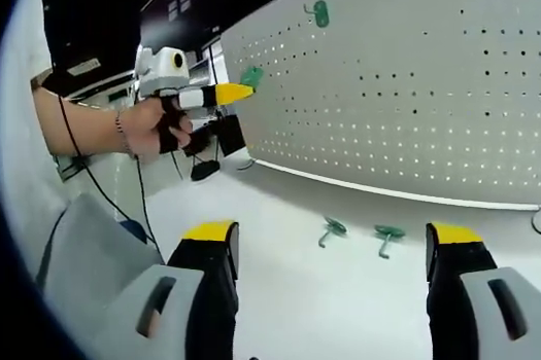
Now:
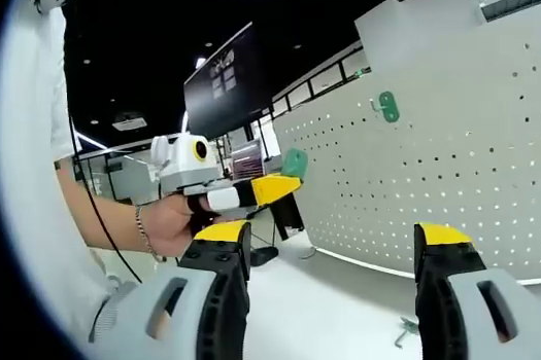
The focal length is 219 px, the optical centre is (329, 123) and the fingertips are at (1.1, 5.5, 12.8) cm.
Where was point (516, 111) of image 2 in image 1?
[455, 23]
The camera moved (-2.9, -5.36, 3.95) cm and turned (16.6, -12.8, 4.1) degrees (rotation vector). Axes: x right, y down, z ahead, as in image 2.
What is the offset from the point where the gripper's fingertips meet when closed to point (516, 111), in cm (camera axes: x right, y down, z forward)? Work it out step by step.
Same point in image 1: (455, 23)
Lens distortion: too large to triangulate
Depth by eye ≈ 17.7 cm
Right of the camera ≈ 21.0 cm
Down from the camera ≈ -1.3 cm
From the fingertips = (right, down, depth) - fingertips = (21.0, -1.3, 17.7) - (1.1, 5.5, 12.8) = (19.9, -6.8, 4.9) cm
Between the fingers? no
